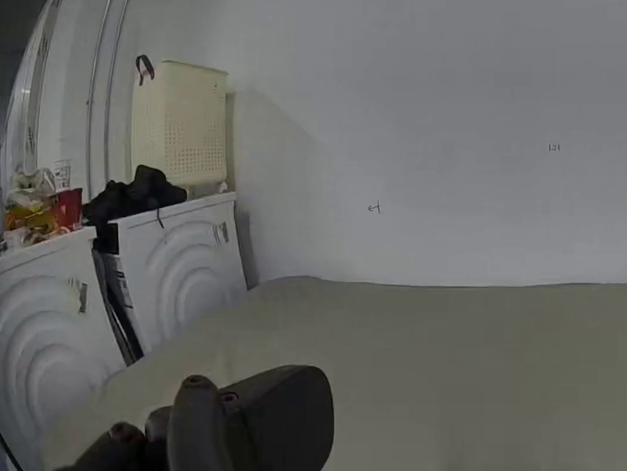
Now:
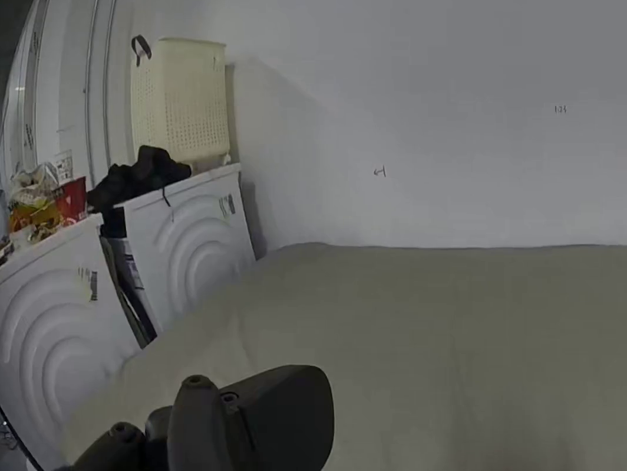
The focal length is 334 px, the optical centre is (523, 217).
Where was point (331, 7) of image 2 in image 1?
[330, 42]
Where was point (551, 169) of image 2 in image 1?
[544, 208]
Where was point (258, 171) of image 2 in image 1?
[253, 202]
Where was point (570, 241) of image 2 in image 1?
[564, 280]
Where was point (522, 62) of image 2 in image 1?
[516, 100]
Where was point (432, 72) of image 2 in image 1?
[427, 110]
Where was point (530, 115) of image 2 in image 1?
[523, 153]
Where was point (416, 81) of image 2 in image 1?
[412, 118]
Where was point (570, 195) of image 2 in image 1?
[563, 234]
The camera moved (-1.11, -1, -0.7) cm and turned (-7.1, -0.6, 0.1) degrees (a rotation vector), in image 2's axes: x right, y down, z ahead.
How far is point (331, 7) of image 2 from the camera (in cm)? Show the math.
Same point in image 1: (330, 42)
Lens distortion: too large to triangulate
Estimated depth ≈ 94.7 cm
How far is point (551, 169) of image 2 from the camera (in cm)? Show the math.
Same point in image 1: (544, 208)
Lens distortion: small
Without the rotation = (544, 208) rotated by (7.1, 0.6, -0.1) degrees = (548, 166)
Disparity in x = 548 - 551 = -3 px, too small to triangulate
Estimated depth ≈ 114.7 cm
